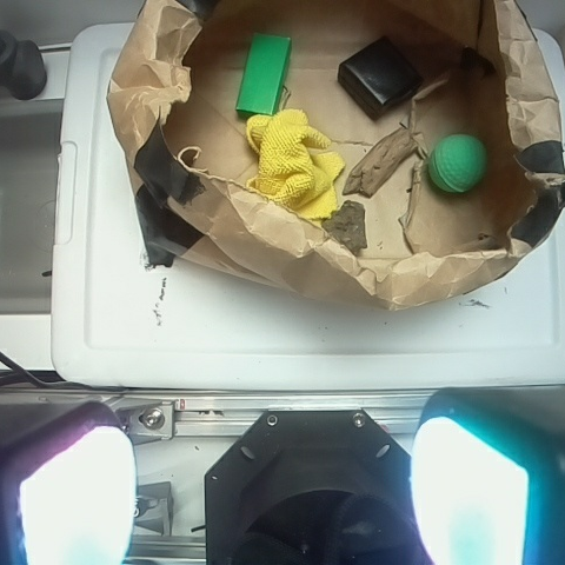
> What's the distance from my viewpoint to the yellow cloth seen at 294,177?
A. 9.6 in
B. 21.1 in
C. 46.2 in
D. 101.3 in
A
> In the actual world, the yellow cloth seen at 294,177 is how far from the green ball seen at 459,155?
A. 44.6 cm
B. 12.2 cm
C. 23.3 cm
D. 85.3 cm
B
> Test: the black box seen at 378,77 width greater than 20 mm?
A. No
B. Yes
B
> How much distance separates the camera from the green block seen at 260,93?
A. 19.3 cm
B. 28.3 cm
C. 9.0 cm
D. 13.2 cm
B
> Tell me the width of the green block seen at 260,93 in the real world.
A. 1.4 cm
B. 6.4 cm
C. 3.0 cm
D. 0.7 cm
C
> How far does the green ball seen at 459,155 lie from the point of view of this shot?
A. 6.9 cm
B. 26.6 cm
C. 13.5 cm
B
